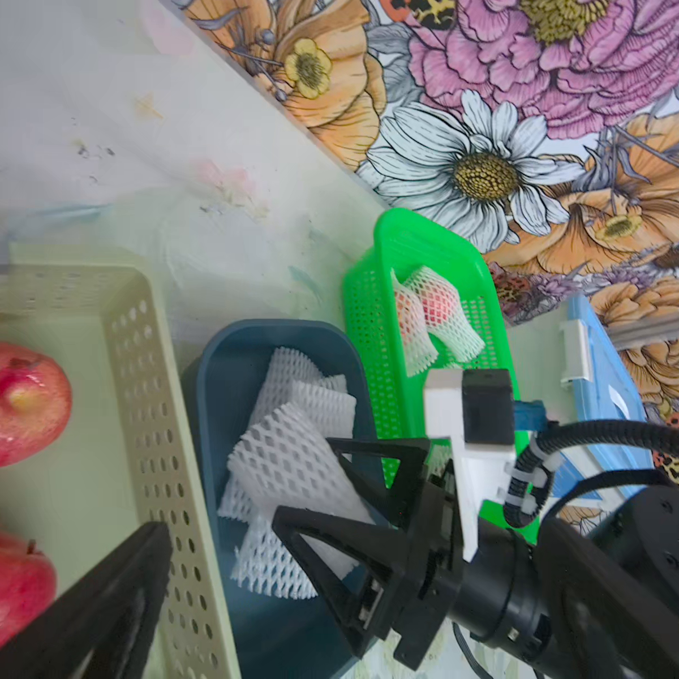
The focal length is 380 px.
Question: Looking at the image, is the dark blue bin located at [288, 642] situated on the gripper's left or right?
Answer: left

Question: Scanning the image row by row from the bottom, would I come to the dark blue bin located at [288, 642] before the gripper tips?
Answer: yes

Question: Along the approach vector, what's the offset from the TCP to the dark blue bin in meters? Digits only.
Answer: 0.101

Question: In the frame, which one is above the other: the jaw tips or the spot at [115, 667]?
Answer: the jaw tips

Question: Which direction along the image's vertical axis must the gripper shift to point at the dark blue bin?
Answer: down

